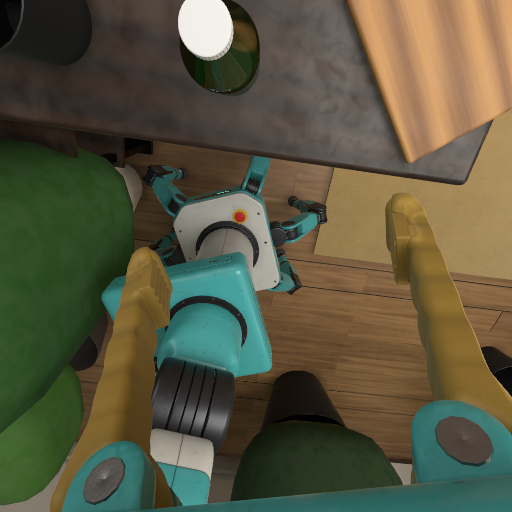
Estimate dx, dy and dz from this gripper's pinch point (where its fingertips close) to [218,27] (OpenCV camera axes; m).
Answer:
(-0.032, -0.138, 0.018)

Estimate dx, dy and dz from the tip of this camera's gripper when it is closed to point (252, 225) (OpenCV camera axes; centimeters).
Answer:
(-1.9, -9.0, 80.2)

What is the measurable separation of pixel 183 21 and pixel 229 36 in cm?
2.9

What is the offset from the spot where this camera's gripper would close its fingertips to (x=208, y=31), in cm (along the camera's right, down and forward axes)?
(-3.8, -13.6, 1.9)

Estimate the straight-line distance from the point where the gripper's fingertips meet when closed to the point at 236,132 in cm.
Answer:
30.1

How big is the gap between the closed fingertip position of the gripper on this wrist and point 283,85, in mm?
312

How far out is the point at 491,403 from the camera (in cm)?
6.7

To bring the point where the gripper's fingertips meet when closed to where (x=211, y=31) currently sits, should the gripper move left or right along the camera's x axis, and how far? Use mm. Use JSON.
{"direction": "left", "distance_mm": 36}

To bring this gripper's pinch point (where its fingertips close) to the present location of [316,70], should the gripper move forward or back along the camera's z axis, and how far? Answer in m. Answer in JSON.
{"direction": "forward", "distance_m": 0.217}

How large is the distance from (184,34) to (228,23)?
2.9 centimetres

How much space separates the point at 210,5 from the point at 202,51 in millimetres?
25

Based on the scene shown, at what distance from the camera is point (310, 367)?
1.801 meters

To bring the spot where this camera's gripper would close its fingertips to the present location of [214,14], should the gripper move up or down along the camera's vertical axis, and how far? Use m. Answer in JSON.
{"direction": "up", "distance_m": 0.144}

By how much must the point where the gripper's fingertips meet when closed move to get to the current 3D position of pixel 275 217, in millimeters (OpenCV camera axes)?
(80, -168, 1226)

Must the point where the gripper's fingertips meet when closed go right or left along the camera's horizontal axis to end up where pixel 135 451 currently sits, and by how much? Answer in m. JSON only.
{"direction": "left", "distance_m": 0.037}

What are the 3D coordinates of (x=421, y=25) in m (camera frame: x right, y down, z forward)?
(0.192, -0.267, 0.361)

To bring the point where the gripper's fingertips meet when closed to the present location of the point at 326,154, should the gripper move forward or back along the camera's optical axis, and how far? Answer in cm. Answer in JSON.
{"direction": "forward", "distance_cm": 26.2}

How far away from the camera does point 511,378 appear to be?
1.674m

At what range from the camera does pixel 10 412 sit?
1.684 feet

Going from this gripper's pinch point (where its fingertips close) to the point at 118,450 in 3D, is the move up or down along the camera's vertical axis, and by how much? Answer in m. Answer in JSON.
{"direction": "down", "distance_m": 0.053}
